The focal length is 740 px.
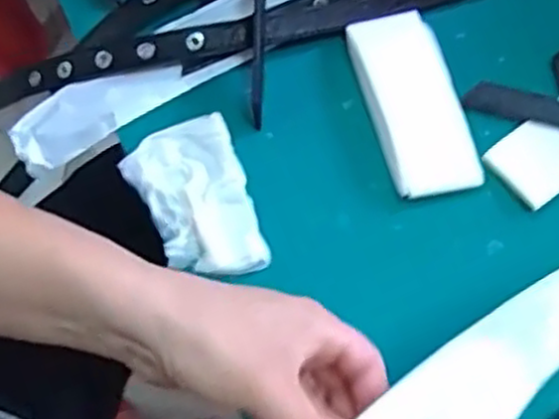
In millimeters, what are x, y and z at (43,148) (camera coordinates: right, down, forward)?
(-145, -37, 459)

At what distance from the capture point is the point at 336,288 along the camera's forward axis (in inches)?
17.13

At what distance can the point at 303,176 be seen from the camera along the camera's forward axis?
1.470ft

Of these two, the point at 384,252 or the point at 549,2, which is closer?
the point at 384,252

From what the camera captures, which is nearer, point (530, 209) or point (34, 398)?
point (530, 209)

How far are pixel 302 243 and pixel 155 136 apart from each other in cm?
11.0

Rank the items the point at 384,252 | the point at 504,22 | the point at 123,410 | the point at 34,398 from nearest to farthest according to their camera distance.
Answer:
1. the point at 384,252
2. the point at 504,22
3. the point at 34,398
4. the point at 123,410

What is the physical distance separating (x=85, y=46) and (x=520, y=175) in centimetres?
28.1

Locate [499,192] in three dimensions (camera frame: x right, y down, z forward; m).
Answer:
(0.134, -0.011, 0.443)

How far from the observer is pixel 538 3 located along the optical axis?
19.07 inches

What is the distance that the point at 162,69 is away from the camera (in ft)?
1.51

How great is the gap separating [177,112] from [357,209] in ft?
0.42

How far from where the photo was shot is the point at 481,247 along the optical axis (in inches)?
16.96

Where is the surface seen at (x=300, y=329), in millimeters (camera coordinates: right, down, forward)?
(9, 52, 320)

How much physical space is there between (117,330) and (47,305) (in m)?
0.03

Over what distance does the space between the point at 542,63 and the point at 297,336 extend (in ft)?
0.88

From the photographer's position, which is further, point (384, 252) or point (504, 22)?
point (504, 22)

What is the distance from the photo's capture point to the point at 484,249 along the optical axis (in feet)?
1.41

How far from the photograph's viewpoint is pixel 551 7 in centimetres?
48.3

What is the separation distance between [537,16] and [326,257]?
217 millimetres

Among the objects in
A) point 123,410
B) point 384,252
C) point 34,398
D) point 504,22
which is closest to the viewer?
point 384,252

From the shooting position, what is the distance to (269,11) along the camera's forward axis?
467 millimetres

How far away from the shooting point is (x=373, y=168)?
44.6cm
